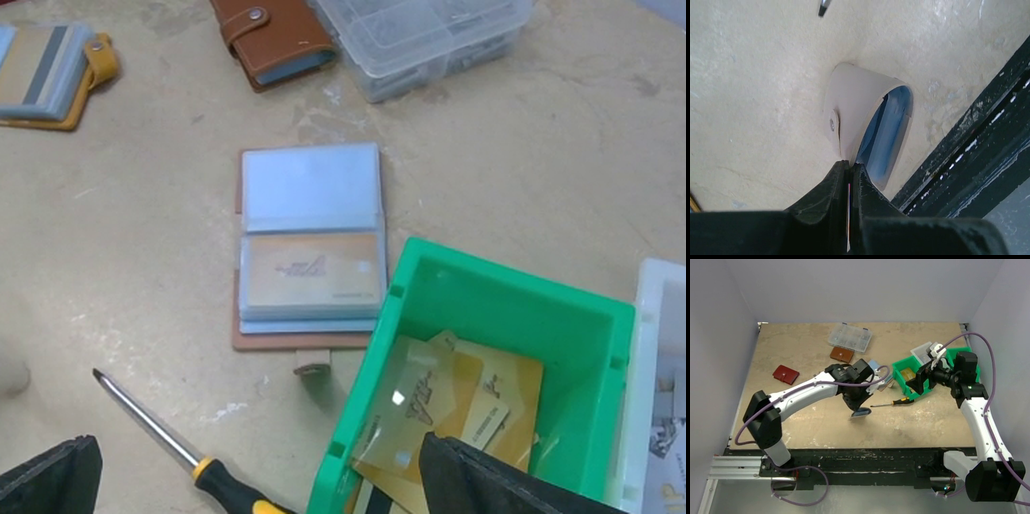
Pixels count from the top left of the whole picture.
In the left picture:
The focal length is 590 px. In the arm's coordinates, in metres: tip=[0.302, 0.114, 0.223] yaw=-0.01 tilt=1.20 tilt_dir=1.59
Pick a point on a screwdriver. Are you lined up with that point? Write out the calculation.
Screwdriver: pixel (235, 498)
Spot straight below the gripper: (291, 500)
Error right in the image: about -0.031 m
Error up in the image: about -0.001 m
Image right, in the arm's axes = (cos(yaw), sin(yaw)) = (cos(-0.01), sin(-0.01)) = (1.000, -0.010)
Image up, in the arm's axes = (-sin(yaw), cos(yaw)) = (0.010, 1.000)
Move = error right * image right + error up * image up = -0.031 * (1.000, -0.010) + (-0.001) * (0.010, 1.000) = (-0.031, -0.001) m
New position = tip + move = (0.302, 0.114) + (-0.031, -0.001) = (0.271, 0.113) m
Distance to move = sqrt((-0.031)^2 + (-0.001)^2) = 0.031 m
Lined up (within 0.02 m)? 0.031 >= 0.02, so no
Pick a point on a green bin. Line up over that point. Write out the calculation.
Green bin: pixel (494, 278)
Spot straight below the gripper: (291, 500)
Error right in the image: about 0.110 m
Error up in the image: about 0.103 m
Image right, in the arm's axes = (cos(yaw), sin(yaw)) = (cos(-0.01), sin(-0.01)) = (1.000, -0.010)
Image up, in the arm's axes = (-sin(yaw), cos(yaw)) = (0.010, 1.000)
Move = error right * image right + error up * image up = 0.110 * (1.000, -0.010) + 0.103 * (0.010, 1.000) = (0.111, 0.102) m
New position = tip + move = (0.302, 0.114) + (0.111, 0.102) = (0.413, 0.216) m
Distance to move = sqrt(0.111^2 + 0.102^2) = 0.151 m
Already lined up (within 0.02 m)? 0.151 >= 0.02, so no
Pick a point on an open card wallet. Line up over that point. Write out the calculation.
Open card wallet: pixel (311, 247)
Spot straight below the gripper: (291, 500)
Error right in the image: about 0.015 m
Error up in the image: about 0.162 m
Image right, in the arm's axes = (cos(yaw), sin(yaw)) = (cos(-0.01), sin(-0.01)) = (1.000, -0.010)
Image up, in the arm's axes = (-sin(yaw), cos(yaw)) = (0.010, 1.000)
Move = error right * image right + error up * image up = 0.015 * (1.000, -0.010) + 0.162 * (0.010, 1.000) = (0.017, 0.162) m
New position = tip + move = (0.302, 0.114) + (0.017, 0.162) = (0.319, 0.276) m
Distance to move = sqrt(0.017^2 + 0.162^2) = 0.163 m
Already lined up (within 0.02 m)? 0.163 >= 0.02, so no
